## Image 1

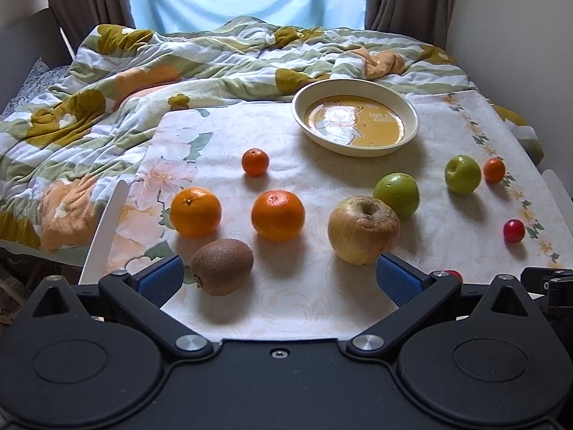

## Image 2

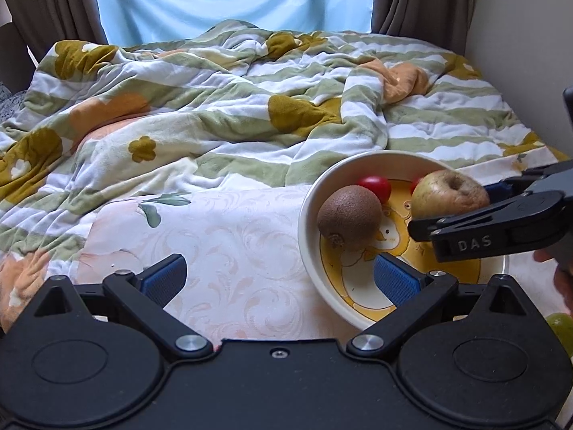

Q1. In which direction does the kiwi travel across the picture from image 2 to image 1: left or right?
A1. left

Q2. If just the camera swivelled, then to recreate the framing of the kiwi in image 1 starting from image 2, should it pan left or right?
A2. right

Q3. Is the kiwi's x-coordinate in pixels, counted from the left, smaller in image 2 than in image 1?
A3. no

